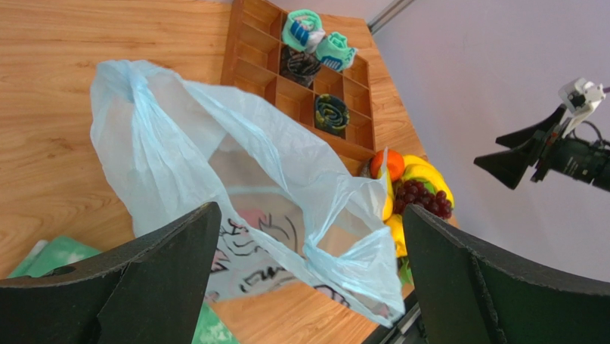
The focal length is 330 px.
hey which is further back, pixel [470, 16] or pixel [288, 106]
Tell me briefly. It would be pixel [470, 16].
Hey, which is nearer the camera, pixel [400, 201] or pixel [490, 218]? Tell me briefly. Pixel [400, 201], it seems.
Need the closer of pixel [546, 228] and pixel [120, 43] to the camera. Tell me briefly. That's pixel [120, 43].
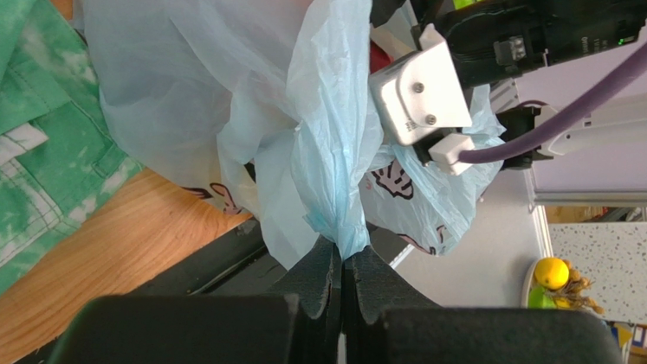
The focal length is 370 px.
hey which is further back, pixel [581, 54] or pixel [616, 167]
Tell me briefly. It would be pixel [616, 167].
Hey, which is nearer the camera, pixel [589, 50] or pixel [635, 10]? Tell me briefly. Pixel [635, 10], it seems.
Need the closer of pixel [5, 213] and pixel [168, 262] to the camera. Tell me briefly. That's pixel [5, 213].
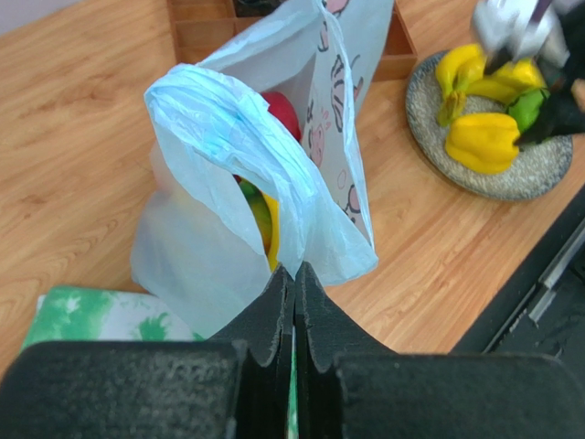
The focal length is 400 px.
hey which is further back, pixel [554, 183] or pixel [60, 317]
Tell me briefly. It would be pixel [554, 183].
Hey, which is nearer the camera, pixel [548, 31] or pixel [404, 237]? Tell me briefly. Pixel [548, 31], it seems.
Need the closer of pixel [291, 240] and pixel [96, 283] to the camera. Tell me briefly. That's pixel [291, 240].
